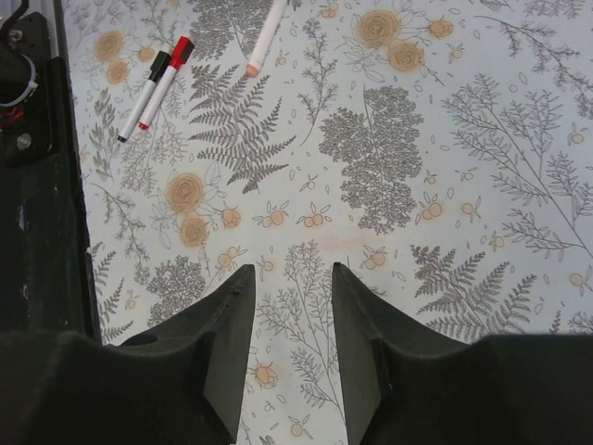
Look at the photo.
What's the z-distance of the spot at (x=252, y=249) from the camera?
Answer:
Its depth is about 322 mm.
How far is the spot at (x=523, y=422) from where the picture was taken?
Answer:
Looks like 30 mm.
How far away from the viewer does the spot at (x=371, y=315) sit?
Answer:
The depth is 91 mm.
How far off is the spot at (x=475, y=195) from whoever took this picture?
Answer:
Depth: 285 mm.
